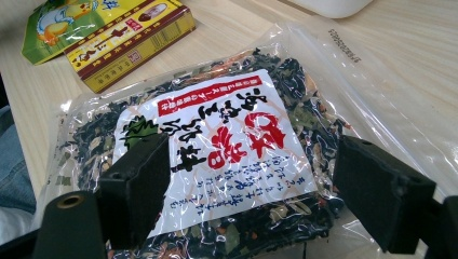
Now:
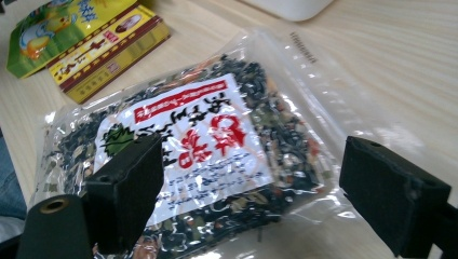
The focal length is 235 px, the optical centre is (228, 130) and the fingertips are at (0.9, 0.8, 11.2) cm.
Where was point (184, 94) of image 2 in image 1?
[213, 88]
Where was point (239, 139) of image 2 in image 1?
[277, 140]
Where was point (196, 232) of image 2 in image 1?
[228, 242]
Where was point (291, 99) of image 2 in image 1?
[333, 100]
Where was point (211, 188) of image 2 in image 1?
[245, 193]
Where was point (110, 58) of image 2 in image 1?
[132, 47]
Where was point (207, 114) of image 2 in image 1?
[241, 111]
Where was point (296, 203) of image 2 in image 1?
[347, 216]
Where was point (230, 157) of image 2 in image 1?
[268, 159]
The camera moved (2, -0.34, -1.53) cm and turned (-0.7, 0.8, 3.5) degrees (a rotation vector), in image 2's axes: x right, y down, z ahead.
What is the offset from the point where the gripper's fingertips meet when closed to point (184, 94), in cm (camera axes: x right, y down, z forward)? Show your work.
Same point in image 1: (213, 88)
Lens distortion: small
Corrected for the turn = (213, 88) rotated by (0.7, -0.8, -3.5) degrees = (207, 86)
Disparity in x = 207 - 184 = 23 px
Pixels from centre = 207 - 228 = -21 px
Depth = (focal length * move right - pixels from centre * move ahead) / disparity = (235 * 2 - (-21) * (-1.53)) / 23 = (470 - 32.13) / 23 = 437.87 / 23 = 19.0 cm
Right of the camera = (x - centre x) * depth / focal length = (184 - 228) * 19.0 / 235 = -3.6 cm
Down from the camera = (y - centre y) * depth / focal length = (94 - 130) * 19.0 / 235 = -2.9 cm
Offset = (right, down, depth) - fingertips = (-3.6, -2.9, 19.0) - (0.9, 0.8, 11.2) = (-4.5, -3.7, 7.8) cm
Would the fingertips close on that exact spot? no
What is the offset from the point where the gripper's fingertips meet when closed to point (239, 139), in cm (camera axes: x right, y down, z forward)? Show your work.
Same point in image 1: (277, 140)
Lens distortion: small
Corrected for the turn = (277, 140) rotated by (0.7, -0.8, -3.5) degrees = (274, 134)
Disparity in x = 274 - 239 = 35 px
Pixels from centre = 274 - 228 = 46 px
Depth = (focal length * move right - pixels from centre * move ahead) / disparity = (235 * 2 - 46 * (-1.53)) / 35 = (470 - (-70.38)) / 35 = 540.38 / 35 = 15.4 cm
Right of the camera = (x - centre x) * depth / focal length = (239 - 228) * 15.4 / 235 = 0.7 cm
Down from the camera = (y - centre y) * depth / focal length = (139 - 130) * 15.4 / 235 = 0.6 cm
Offset = (right, down, depth) - fingertips = (0.7, 0.6, 15.4) - (0.9, 0.8, 11.2) = (-0.2, -0.2, 4.2) cm
Would the fingertips close on that exact spot? no
